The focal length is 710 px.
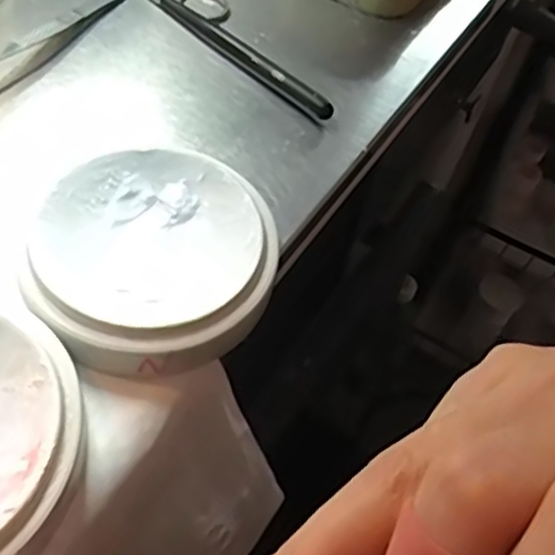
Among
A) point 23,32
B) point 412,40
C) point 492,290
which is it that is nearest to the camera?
point 23,32

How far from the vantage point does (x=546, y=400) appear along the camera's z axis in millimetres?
138

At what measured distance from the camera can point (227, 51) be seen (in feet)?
1.110

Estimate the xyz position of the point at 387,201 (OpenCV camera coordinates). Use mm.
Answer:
(149, -107, 986)

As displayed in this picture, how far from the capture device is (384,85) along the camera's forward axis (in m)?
0.344

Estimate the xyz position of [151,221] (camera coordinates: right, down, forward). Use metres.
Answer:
(-0.047, -0.021, 0.259)

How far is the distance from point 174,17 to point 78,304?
191 millimetres

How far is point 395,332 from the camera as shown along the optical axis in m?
1.096

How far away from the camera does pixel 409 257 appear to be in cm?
104.1

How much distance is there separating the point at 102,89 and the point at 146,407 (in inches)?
6.18

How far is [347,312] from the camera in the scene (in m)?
1.078

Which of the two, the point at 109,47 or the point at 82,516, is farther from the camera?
the point at 109,47

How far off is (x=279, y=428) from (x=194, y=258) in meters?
0.855

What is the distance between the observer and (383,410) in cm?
111.1

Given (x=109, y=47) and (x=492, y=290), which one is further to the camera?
(x=492, y=290)

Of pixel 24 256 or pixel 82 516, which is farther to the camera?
pixel 24 256

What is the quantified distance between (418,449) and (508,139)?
89.1cm

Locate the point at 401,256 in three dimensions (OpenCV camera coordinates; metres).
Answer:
(0.177, -0.033, 1.039)

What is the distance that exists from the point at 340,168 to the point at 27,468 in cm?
18.0

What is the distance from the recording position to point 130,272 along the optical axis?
0.242 m

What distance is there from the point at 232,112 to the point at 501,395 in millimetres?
210

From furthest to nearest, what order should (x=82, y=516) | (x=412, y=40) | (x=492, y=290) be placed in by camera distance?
(x=492, y=290), (x=412, y=40), (x=82, y=516)

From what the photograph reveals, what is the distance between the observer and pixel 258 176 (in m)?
0.295
